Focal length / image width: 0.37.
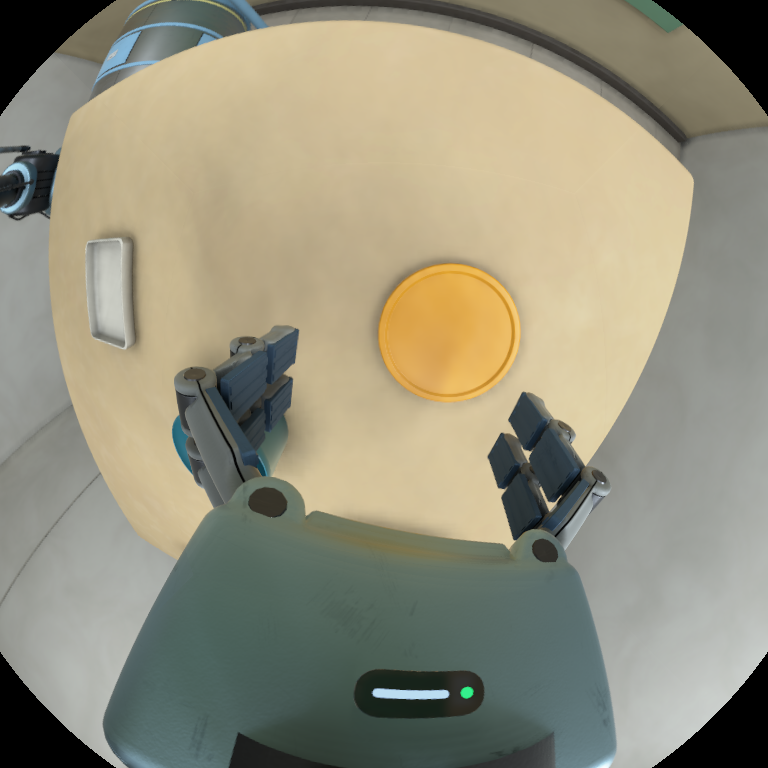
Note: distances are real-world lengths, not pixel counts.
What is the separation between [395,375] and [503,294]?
3.85 inches

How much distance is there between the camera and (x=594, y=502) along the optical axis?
7.8cm

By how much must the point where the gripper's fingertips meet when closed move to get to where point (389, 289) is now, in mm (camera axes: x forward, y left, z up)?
(42, 6, 74)

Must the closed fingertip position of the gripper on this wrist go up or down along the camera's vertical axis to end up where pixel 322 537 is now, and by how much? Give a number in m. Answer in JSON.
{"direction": "down", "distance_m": 0.019}

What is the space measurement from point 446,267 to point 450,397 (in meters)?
0.097

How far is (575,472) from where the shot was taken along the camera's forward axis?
0.280 ft

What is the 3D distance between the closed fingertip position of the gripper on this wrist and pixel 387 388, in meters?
0.077

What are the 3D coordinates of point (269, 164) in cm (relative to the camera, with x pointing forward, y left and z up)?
(15.1, 8.4, 16.1)

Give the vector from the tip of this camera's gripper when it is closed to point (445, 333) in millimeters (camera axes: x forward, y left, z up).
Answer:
(45, -33, 44)

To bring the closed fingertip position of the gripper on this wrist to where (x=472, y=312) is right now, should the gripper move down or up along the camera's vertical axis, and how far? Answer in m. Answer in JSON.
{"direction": "up", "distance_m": 0.058}

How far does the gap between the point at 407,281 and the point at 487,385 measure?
98 millimetres

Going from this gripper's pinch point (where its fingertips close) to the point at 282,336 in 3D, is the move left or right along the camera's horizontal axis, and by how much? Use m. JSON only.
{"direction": "left", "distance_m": 0.056}

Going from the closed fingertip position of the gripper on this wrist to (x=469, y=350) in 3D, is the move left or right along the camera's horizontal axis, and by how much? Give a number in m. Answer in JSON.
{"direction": "right", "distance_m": 0.052}

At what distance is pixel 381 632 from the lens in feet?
0.099

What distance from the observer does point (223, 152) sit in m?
0.144

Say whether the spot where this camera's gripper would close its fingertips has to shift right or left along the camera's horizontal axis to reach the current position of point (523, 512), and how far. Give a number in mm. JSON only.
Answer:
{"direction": "right", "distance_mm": 52}

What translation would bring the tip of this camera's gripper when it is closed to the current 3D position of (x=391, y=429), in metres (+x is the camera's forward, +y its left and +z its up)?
(0.093, 0.004, -0.031)

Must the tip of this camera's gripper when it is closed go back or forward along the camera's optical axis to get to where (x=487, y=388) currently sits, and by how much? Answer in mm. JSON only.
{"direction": "forward", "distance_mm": 59}

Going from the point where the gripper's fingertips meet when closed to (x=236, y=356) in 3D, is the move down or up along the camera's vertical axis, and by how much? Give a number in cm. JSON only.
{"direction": "up", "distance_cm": 1.9}

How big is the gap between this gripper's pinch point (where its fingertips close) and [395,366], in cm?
6.2
